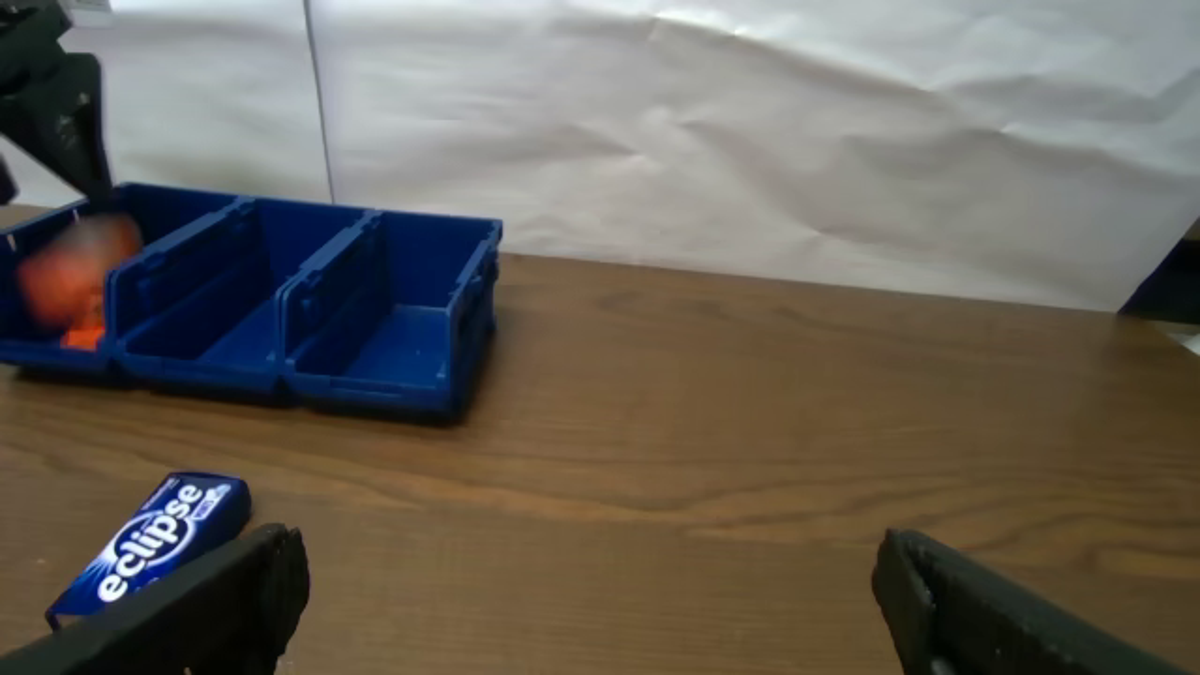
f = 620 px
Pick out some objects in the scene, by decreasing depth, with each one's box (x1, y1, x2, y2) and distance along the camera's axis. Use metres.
- blue plastic bin: [281, 212, 501, 414], 0.487 m
- blue plastic bin: [107, 199, 364, 394], 0.407 m
- orange object: [19, 216, 141, 351], 0.382 m
- blue eclipse gum pack: [47, 472, 251, 630], 0.273 m

